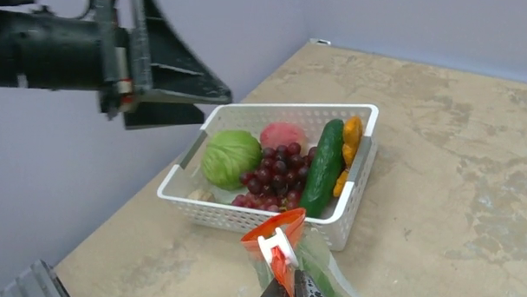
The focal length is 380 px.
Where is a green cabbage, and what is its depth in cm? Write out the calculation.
Position in the image: (232, 155)
Endpoints: (210, 181), (249, 134)
Span in pixels = sqrt((249 - 210)^2 + (181 - 134)^2) = 61 px
Real span ≈ 9.7 cm
Distance from the camera = focal length * real span / span in pixels = 380 * 9.7 / 61 = 60.4 cm
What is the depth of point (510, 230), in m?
0.449
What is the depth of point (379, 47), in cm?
77.8
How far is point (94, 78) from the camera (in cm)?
29.9
